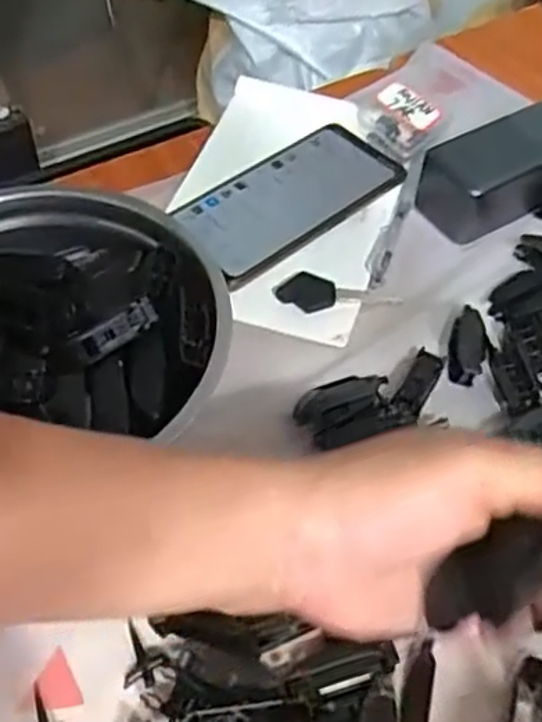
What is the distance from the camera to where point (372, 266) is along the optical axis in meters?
0.490

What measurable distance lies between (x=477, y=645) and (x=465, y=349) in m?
0.162

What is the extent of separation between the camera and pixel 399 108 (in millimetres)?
543

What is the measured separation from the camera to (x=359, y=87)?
0.613 meters

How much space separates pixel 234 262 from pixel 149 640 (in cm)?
22.6

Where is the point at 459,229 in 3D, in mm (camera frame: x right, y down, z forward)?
(127, -89, 513)

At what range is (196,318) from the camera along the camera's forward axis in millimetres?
408

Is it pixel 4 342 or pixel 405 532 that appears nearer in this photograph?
pixel 405 532

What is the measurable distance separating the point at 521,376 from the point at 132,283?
22.7 cm

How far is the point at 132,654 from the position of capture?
36.2cm

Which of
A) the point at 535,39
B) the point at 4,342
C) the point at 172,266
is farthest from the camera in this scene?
the point at 535,39

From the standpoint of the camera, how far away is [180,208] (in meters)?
0.503

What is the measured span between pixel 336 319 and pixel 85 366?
0.518 ft

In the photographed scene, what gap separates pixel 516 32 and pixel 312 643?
551 millimetres

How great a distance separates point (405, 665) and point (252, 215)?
288mm

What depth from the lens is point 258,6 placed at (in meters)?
1.082

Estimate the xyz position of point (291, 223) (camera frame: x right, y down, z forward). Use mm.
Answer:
(14, -91, 506)

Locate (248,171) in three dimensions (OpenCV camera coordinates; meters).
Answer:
(-0.016, -0.133, 0.531)

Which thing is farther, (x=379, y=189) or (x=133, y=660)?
(x=379, y=189)

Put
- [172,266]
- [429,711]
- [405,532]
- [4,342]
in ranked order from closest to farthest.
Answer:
[405,532]
[429,711]
[4,342]
[172,266]

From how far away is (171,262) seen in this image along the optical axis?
0.440m

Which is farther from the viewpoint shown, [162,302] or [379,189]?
[379,189]

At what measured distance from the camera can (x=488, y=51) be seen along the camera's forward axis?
0.673 m
